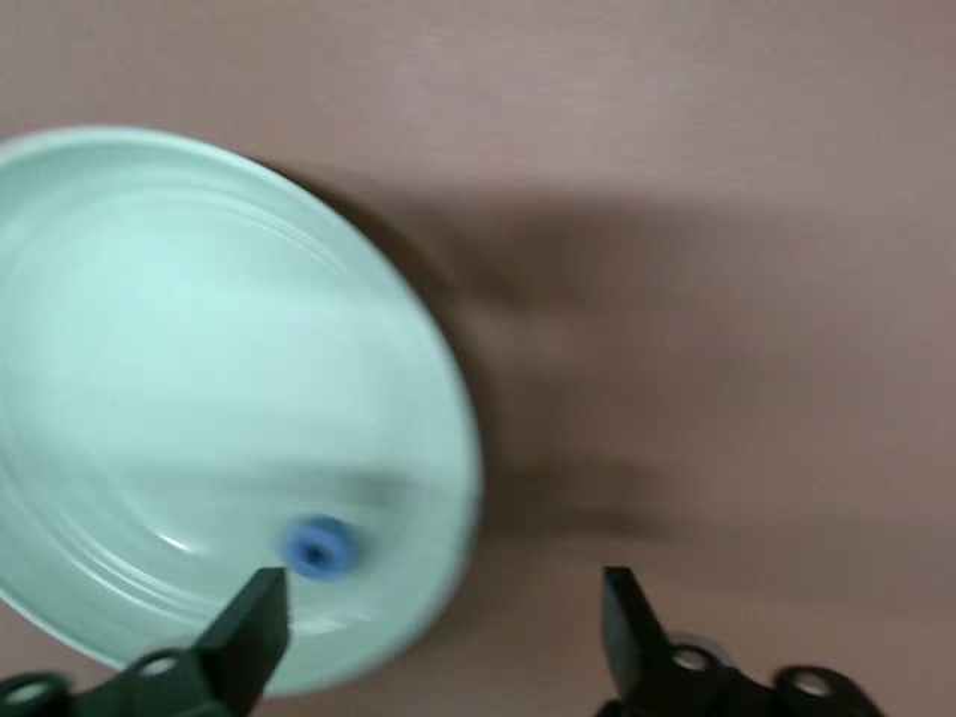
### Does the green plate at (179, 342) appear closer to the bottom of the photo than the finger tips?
No.

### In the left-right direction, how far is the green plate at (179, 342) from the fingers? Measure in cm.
9.3 cm to the left.

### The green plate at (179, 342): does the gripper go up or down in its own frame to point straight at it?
Up.

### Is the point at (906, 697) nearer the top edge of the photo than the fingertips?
No.

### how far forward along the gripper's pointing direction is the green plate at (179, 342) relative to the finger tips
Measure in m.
0.038 m.

